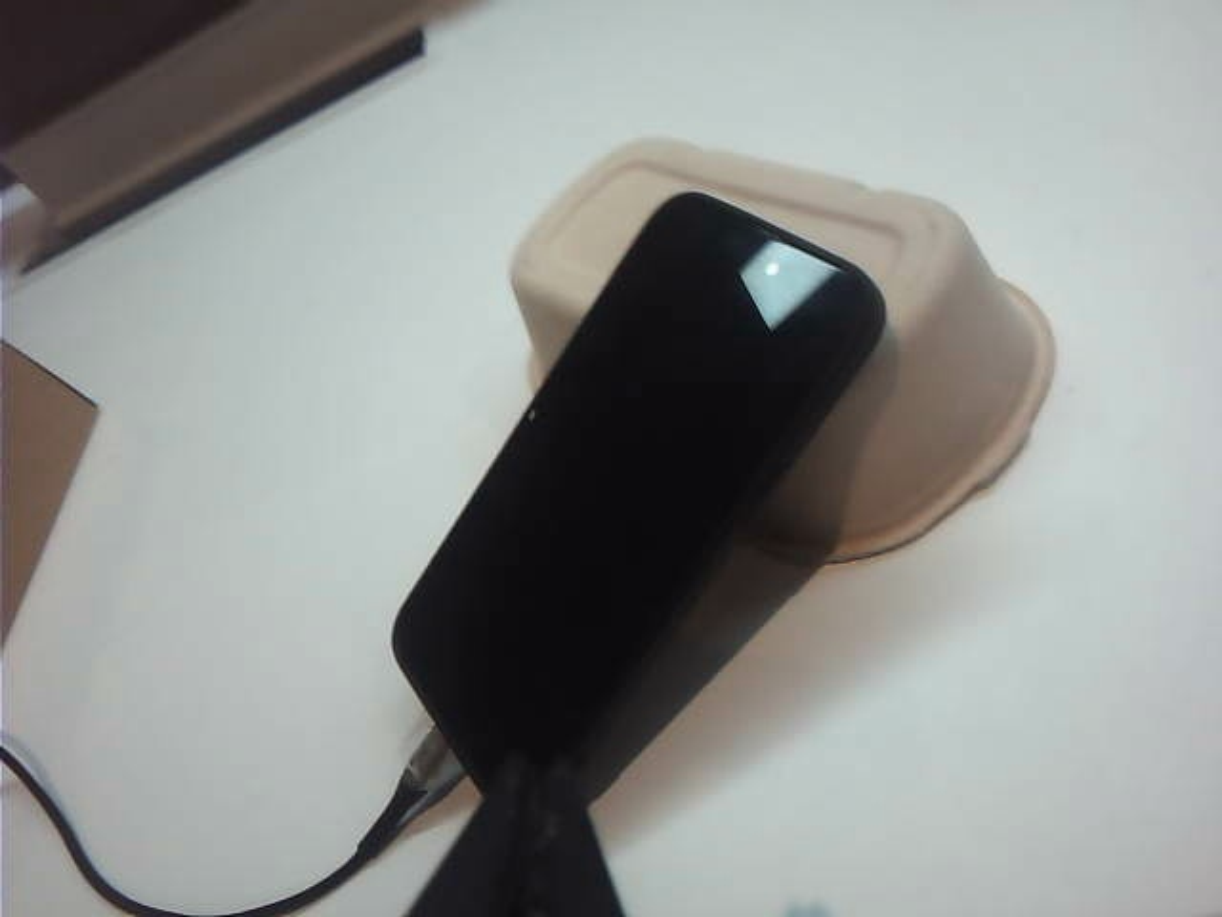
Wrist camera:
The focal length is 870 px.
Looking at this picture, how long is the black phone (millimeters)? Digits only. 162
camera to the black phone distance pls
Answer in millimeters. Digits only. 219
